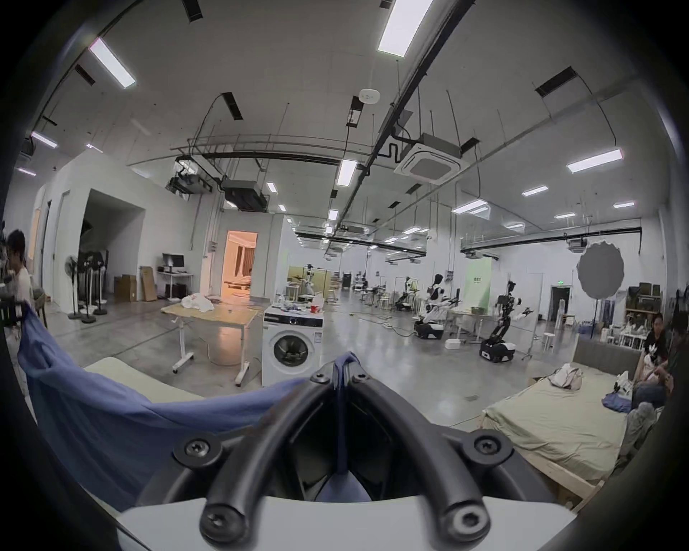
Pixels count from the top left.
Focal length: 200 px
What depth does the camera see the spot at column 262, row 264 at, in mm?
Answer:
That's 6581 mm.
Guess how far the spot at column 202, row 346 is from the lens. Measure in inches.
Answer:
Looks like 96.1 in.
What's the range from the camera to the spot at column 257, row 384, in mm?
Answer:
I'd estimate 1893 mm.
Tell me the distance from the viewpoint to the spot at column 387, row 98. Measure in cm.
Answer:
Approximately 348.8 cm.
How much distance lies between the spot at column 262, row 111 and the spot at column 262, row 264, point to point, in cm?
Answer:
Roughly 482.5 cm in a straight line.
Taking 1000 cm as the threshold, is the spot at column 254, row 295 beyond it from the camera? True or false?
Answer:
False.
